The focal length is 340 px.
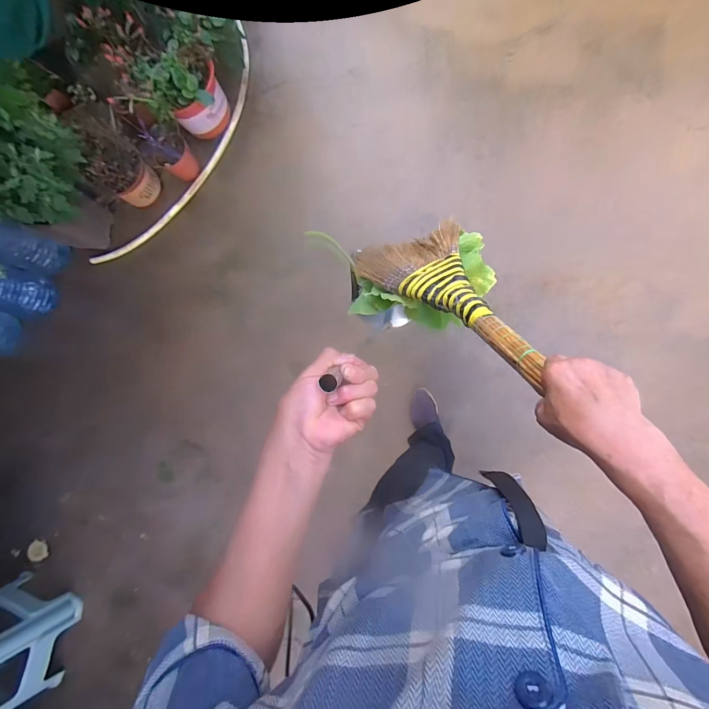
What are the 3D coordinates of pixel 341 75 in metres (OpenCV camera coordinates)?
(-0.063, -1.329, 1.625)

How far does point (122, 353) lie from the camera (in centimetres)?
184.1

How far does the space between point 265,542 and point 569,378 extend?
1.120 ft

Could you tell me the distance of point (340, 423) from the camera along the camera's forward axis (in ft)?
1.097

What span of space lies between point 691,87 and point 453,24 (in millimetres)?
1025

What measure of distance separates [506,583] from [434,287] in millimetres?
560

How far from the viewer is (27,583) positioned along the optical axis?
58.32 inches

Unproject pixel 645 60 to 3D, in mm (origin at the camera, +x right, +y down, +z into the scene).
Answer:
(1226, -1240, 1436)

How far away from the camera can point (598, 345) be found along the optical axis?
1.306m

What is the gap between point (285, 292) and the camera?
1.532m

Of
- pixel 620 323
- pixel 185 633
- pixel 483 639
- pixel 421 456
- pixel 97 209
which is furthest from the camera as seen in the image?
pixel 97 209

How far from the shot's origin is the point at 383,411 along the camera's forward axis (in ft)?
4.621

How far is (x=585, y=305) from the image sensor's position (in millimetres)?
1304

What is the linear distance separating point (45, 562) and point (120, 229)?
158.0 cm

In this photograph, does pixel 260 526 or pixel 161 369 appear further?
pixel 161 369

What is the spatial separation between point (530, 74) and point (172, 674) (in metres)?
2.116

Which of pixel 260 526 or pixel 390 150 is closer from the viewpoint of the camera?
pixel 260 526

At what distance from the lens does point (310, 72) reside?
5.304 feet

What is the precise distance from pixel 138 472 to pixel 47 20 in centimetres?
151.7

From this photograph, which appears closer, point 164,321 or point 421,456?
point 421,456

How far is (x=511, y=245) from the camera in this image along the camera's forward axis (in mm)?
1338

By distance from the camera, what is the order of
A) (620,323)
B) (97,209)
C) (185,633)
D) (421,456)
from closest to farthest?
(185,633) → (421,456) → (620,323) → (97,209)

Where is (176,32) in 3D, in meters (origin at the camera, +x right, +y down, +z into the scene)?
(-0.692, -1.257, 1.328)
